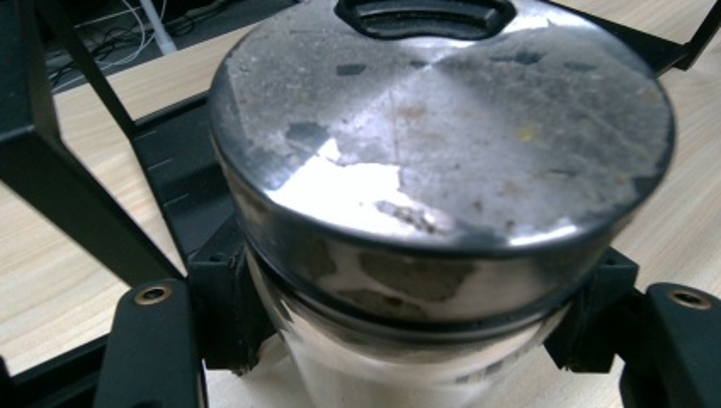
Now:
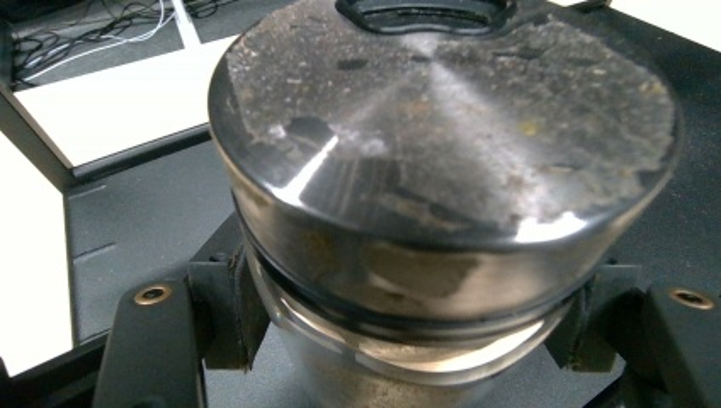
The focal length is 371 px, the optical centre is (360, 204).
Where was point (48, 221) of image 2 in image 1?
[119, 160]
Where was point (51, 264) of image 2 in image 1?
[129, 180]
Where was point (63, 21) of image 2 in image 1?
[49, 52]
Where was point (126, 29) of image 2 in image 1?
[110, 54]
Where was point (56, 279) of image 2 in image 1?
[135, 187]
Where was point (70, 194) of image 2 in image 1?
[134, 136]
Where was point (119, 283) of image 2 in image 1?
[179, 176]
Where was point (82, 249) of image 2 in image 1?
[151, 163]
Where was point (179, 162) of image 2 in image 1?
[202, 112]
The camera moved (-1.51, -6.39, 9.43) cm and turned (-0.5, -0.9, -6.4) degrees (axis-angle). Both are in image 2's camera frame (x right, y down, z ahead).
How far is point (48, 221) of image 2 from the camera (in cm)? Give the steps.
Same point in image 1: (119, 160)
Lens distortion: small
Corrected for the turn = (119, 160) rotated by (0.5, 0.9, 6.4) degrees = (133, 131)
Parallax in y = 131 - 221 = -90 px
Pixels from centre = 131 - 204 = -73 px
Depth = (focal length * move down - pixels from centre * move ahead) / parallax = (371 * (-6.39) - (-73) * 9.43) / (-90) = (-2370.69 - (-688.39)) / (-90) = -1682.3 / (-90) = 18.7 cm
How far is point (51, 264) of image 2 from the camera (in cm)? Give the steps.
Same point in image 1: (129, 180)
Lens distortion: small
Corrected for the turn = (129, 180) rotated by (0.5, 0.9, 6.4) degrees = (141, 152)
Parallax in y = 152 - 264 = -112 px
Pixels from centre = 152 - 204 = -52 px
Depth = (focal length * move down - pixels from centre * move ahead) / parallax = (371 * (-6.39) - (-52) * 9.43) / (-112) = (-2370.69 - (-490.36)) / (-112) = -1880.33 / (-112) = 16.8 cm
